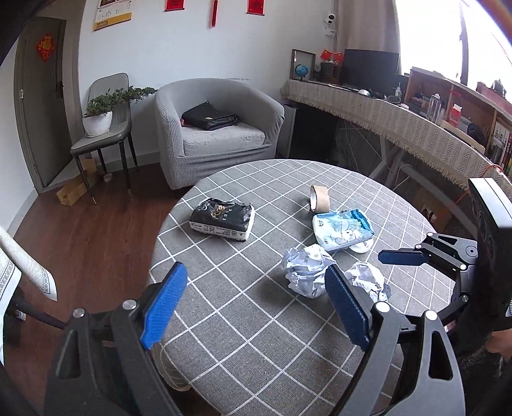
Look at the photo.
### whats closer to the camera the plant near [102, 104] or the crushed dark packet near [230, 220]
It's the crushed dark packet.

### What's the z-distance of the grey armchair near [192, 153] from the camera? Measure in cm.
It's roughly 93.4 centimeters from the lens.

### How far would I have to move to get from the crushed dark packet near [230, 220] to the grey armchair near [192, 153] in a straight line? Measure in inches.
roughly 32.2 inches

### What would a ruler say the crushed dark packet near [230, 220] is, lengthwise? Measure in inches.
3.0 inches or so.

